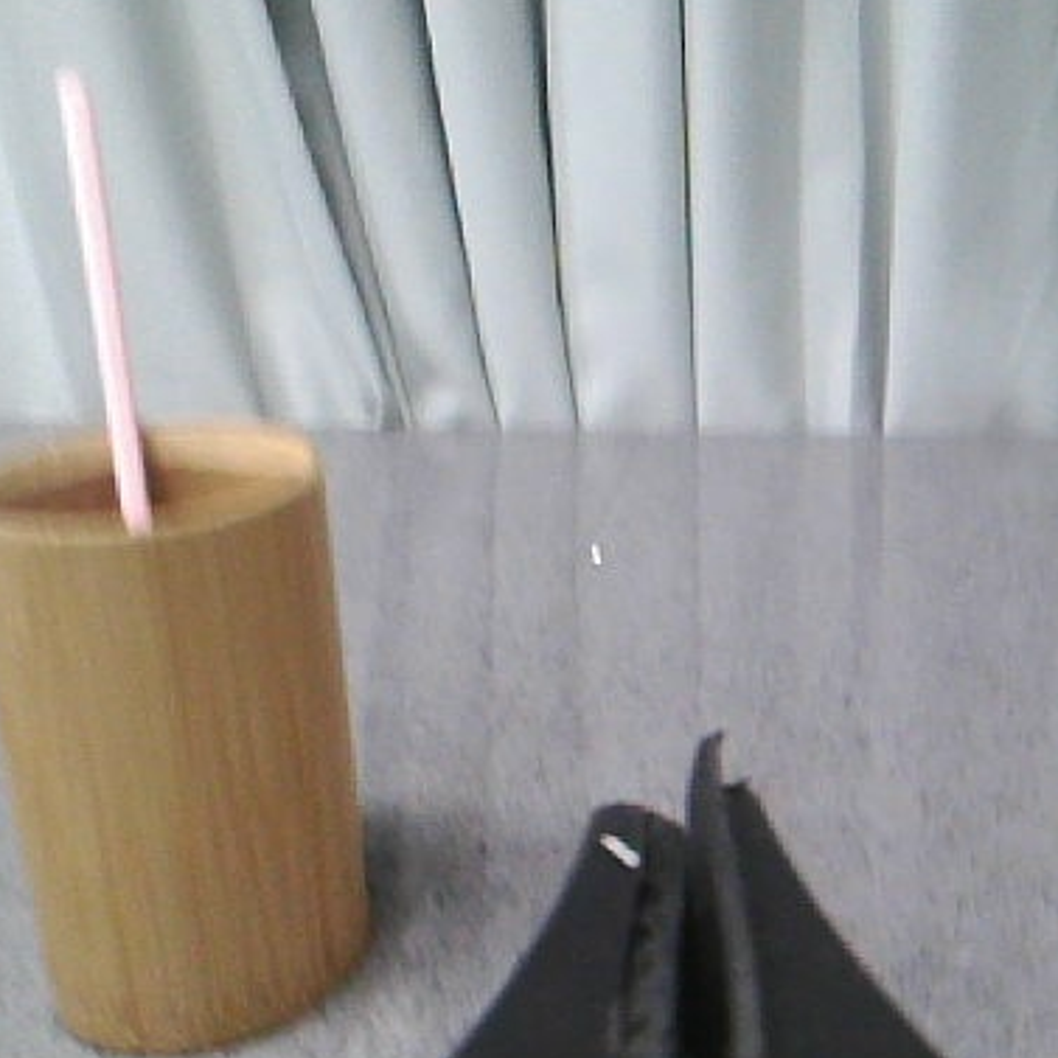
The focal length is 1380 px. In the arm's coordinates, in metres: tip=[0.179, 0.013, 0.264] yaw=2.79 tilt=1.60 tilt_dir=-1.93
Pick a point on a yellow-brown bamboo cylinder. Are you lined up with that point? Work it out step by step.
Yellow-brown bamboo cylinder: pixel (164, 733)
Where the gripper would land, going straight down: below the picture
Offset right in the picture ~ -0.115 m
Offset up in the picture ~ 0.170 m
Picture right, in the arm's axes = (cos(yaw), sin(yaw)) = (cos(2.79), sin(2.79)) = (-0.939, 0.344)
Picture up, in the arm's axes = (-sin(yaw), cos(yaw)) = (-0.344, -0.939)
Move = offset right * picture right + offset up * picture up = -0.115 * (-0.939, 0.344) + 0.170 * (-0.344, -0.939) = (0.050, -0.199) m
Goal = tip + move = (0.179, 0.013) + (0.050, -0.199) = (0.229, -0.186) m
Length of the move = sqrt(0.050**2 + (-0.199)**2) = 0.205 m
Lined up (within 0.02 m)? 0.205 >= 0.02, so no
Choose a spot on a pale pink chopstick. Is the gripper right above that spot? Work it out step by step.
Pale pink chopstick: pixel (105, 301)
Where the gripper would land, going straight down: below the picture
Offset right in the picture ~ -0.142 m
Offset up in the picture ~ 0.250 m
Picture right, in the arm's axes = (cos(yaw), sin(yaw)) = (cos(2.79), sin(2.79)) = (-0.939, 0.344)
Picture up, in the arm's axes = (-sin(yaw), cos(yaw)) = (-0.344, -0.939)
Move = offset right * picture right + offset up * picture up = -0.142 * (-0.939, 0.344) + 0.250 * (-0.344, -0.939) = (0.047, -0.284) m
Goal = tip + move = (0.179, 0.013) + (0.047, -0.284) = (0.226, -0.271) m
Length of the move = sqrt(0.047**2 + (-0.284)**2) = 0.288 m
Lined up (within 0.02 m)? 0.288 >= 0.02, so no
